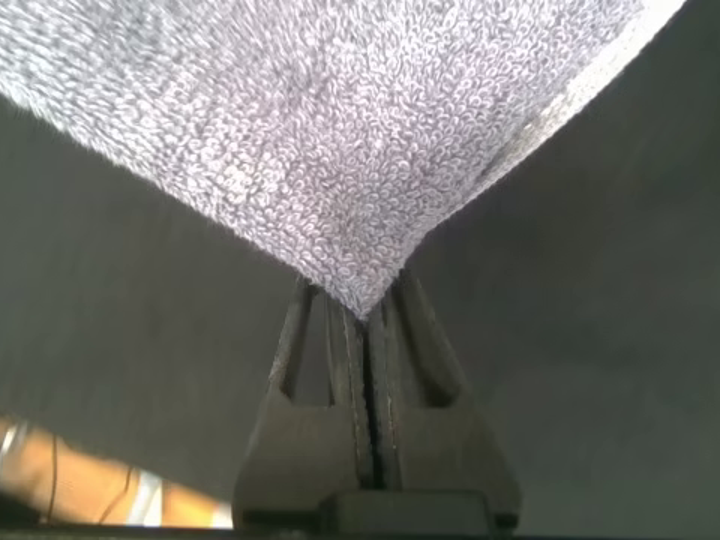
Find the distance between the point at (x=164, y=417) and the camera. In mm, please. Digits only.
204

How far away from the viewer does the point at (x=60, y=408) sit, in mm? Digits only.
198

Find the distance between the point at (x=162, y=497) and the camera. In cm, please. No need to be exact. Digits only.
23

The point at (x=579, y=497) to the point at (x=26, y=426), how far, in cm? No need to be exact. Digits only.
26

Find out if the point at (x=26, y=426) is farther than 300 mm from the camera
no

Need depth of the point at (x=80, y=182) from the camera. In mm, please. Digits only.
152

